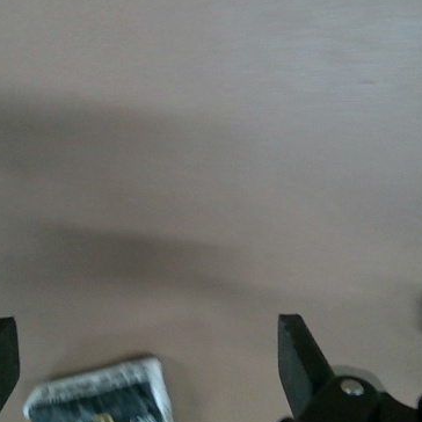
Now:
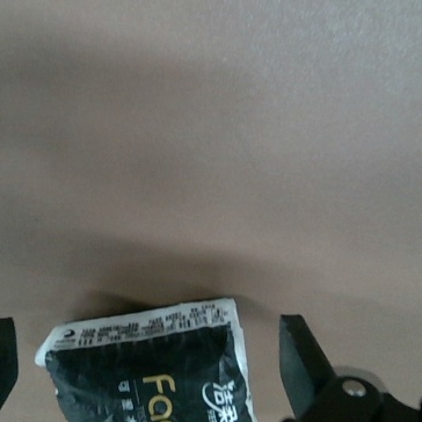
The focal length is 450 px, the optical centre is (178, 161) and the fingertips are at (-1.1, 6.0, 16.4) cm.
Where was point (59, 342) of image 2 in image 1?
[39, 400]
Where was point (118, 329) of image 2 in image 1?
[78, 384]
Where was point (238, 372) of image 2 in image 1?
[157, 411]
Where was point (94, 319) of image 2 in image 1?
[63, 378]
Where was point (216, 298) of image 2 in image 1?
[144, 357]
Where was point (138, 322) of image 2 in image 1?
[92, 380]
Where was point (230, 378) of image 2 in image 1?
[151, 415]
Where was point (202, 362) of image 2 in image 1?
[132, 406]
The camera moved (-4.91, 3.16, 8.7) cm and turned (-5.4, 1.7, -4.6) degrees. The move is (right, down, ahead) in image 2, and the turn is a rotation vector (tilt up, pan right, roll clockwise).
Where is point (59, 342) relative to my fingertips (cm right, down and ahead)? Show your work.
Match in image 1: (39, 400)
Lens distortion: small
Without the rotation = (39, 400) rotated by (5.4, -1.7, 4.6) degrees = (14, 338)
Shift in x = 14 - 59 = -45 px
Pixels from centre = 14 - 178 = -164 px
Depth = (focal length * move right - pixels from centre * move ahead) / shift = (450 * (-4.91) - (-164) * 8.7) / (-45) = (-2209.5 - (-1426.8)) / (-45) = -782.7 / (-45) = 17.4 cm
Right of the camera = (x - centre x) * depth / focal length = (59 - 178) * 17.4 / 450 = -4.6 cm
Down from the camera = (y - centre y) * depth / focal length = (342 - 161) * 17.4 / 450 = 7.0 cm
From the fingertips = (right, down, depth) - fingertips = (-4.6, 7.0, 17.4) - (-1.1, 6.0, 16.4) = (-3.5, 1.0, 1.0) cm
Is that point where the fingertips would close? maybe
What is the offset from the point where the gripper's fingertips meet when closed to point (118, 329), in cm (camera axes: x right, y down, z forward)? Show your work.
Match in image 1: (78, 384)
Lens distortion: small
Without the rotation = (78, 384) rotated by (5.4, -1.7, 4.6) degrees = (53, 326)
Shift in x = 53 - 118 = -65 px
Pixels from centre = 53 - 178 = -125 px
Depth = (focal length * move right - pixels from centre * move ahead) / shift = (450 * (-4.91) - (-125) * 8.7) / (-65) = (-2209.5 - (-1087.5)) / (-65) = -1122 / (-65) = 17.3 cm
Right of the camera = (x - centre x) * depth / focal length = (118 - 178) * 17.3 / 450 = -2.3 cm
Down from the camera = (y - centre y) * depth / focal length = (329 - 161) * 17.3 / 450 = 6.5 cm
From the fingertips = (right, down, depth) - fingertips = (-2.3, 6.5, 17.3) - (-1.1, 6.0, 16.4) = (-1.2, 0.5, 0.9) cm
Is that point where the fingertips would close? maybe
